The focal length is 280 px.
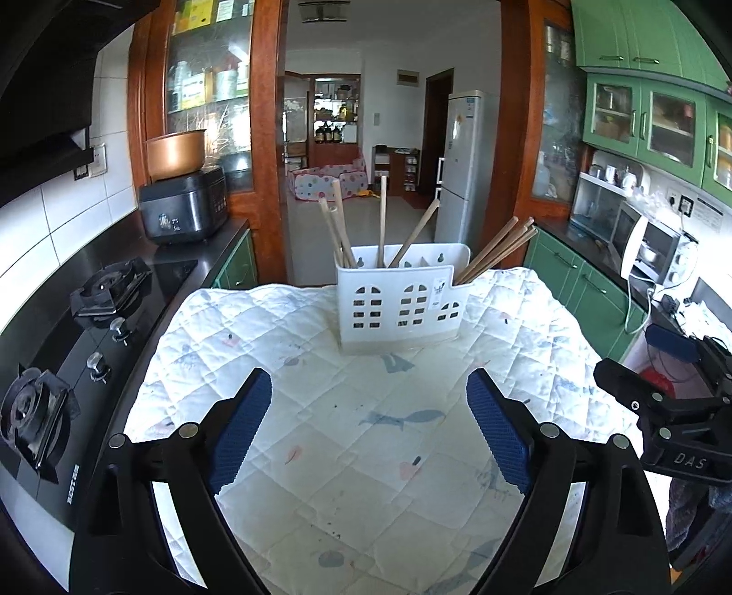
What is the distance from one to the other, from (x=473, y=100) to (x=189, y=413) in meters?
2.167

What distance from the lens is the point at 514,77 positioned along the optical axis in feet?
3.060

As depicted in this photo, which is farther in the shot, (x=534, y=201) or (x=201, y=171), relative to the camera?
(x=534, y=201)

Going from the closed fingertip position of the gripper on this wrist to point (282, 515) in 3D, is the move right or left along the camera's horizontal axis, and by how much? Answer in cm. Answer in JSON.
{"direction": "left", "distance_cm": 8.6}

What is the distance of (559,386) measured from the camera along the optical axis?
1.133 feet

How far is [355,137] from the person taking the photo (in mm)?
4261

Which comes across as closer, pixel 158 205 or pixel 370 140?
pixel 158 205

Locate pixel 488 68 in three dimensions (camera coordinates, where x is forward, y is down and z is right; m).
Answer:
(1.900, -2.227, 1.174)

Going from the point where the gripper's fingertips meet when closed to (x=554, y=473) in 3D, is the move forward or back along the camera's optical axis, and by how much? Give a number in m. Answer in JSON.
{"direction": "back", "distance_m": 0.077}

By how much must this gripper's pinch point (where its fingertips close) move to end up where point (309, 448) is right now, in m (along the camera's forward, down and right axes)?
(0.151, 0.137, -0.066)

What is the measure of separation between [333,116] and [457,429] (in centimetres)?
503.4

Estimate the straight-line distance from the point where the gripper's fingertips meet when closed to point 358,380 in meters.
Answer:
0.252

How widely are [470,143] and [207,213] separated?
5.739 ft

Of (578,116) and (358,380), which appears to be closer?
(358,380)

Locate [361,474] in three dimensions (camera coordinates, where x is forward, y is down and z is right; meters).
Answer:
(0.257, 0.190, -0.008)

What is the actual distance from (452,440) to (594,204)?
1.461m

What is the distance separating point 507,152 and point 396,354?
130.2cm

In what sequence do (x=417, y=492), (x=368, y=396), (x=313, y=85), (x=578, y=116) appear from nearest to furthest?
(x=417, y=492), (x=368, y=396), (x=578, y=116), (x=313, y=85)

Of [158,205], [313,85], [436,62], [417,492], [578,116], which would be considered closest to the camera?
[417,492]

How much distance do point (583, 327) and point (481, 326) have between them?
34.15 inches

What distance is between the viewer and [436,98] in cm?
334.9

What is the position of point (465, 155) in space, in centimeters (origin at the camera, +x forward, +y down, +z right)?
(180.1, -102.4, 71.0)

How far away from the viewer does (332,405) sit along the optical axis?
1.095 ft

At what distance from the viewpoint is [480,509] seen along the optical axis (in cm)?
21.5

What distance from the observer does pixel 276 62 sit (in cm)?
72.2

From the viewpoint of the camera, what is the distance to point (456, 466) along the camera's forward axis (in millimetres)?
262

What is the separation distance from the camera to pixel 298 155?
4462 mm
